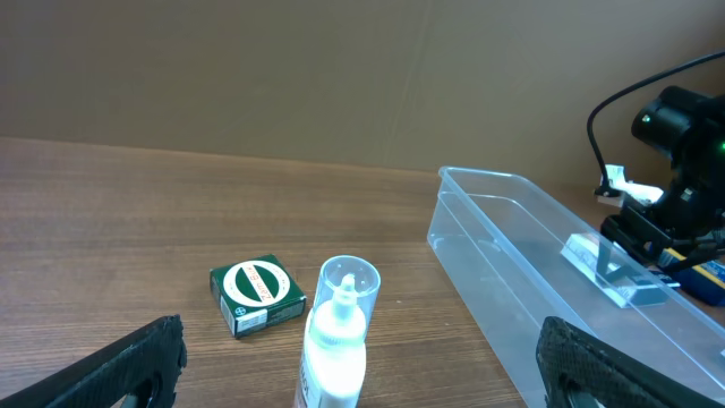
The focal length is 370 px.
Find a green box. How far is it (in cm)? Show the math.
Location: (261, 298)
Edge pixels: (219, 305), (291, 279)
Size in pixels = sqrt((291 - 219)^2 + (305 - 279)^2) = 77 px
True size: about 6.4 cm
Depth = focal length * true size / size in pixels = 370 * 6.4 / 77 = 30.8 cm
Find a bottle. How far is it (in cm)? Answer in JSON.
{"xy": [348, 283], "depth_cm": 17.7}
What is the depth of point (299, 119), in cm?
58.7
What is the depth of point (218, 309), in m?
0.318
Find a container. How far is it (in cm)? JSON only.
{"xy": [479, 247], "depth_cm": 37.0}
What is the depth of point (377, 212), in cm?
52.9
